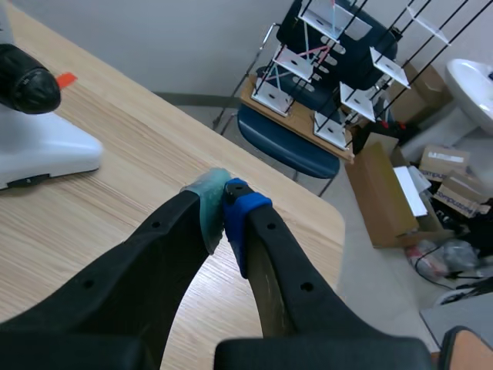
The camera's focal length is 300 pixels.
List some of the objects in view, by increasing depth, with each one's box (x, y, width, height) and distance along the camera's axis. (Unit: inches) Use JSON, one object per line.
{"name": "white device", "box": [0, 1, 102, 189], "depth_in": 13.3}
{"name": "wooden board", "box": [0, 5, 344, 365], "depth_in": 13.6}
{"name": "white rack structure", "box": [251, 0, 242, 149], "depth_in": 36.5}
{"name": "blue chair", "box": [220, 104, 120, 93], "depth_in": 42.6}
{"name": "wooden board", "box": [240, 75, 114, 87], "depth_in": 46.8}
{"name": "white device", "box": [314, 112, 35, 38], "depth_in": 48.2}
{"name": "cardboard box", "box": [346, 143, 108, 105], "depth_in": 62.8}
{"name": "cardboard box", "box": [434, 171, 55, 47], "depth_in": 64.1}
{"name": "white sink", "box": [445, 59, 48, 76], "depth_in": 65.6}
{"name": "cardboard box", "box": [419, 145, 51, 37], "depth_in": 66.0}
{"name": "clear plastic bag", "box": [405, 240, 44, 41], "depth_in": 66.0}
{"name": "clear plastic bag", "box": [441, 239, 37, 33], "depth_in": 67.6}
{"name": "cardboard box", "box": [387, 64, 66, 60], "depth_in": 74.7}

